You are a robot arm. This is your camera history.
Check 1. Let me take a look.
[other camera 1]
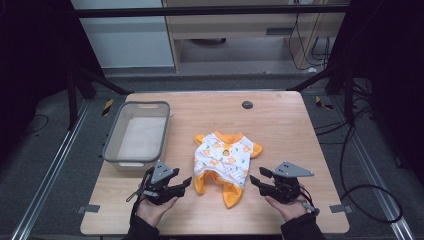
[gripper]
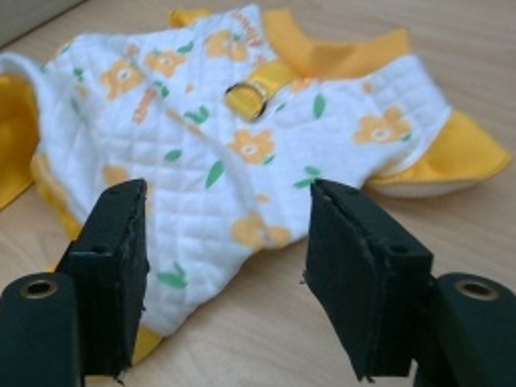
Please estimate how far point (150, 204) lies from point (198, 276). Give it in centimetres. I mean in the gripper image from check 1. 3.8 cm
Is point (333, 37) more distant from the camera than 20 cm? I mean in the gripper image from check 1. Yes
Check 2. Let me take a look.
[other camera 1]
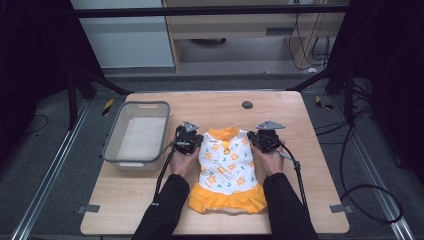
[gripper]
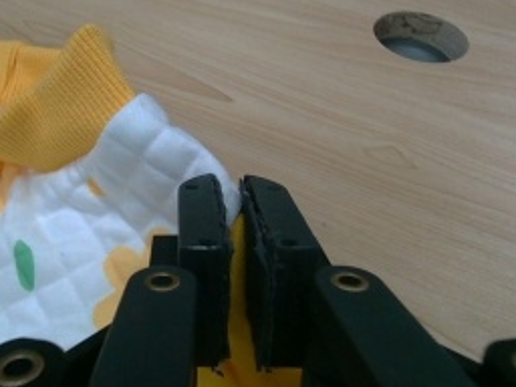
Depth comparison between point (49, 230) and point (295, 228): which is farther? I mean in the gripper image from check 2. Point (49, 230)
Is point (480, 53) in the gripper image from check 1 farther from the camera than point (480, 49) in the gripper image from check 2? Yes
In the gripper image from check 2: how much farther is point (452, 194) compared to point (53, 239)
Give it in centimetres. 8.1 cm
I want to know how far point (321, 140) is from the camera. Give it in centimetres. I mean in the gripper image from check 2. 19.4 cm
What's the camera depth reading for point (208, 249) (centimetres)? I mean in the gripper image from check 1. 17.9 cm
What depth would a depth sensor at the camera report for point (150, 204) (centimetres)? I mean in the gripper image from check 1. 18.5 cm
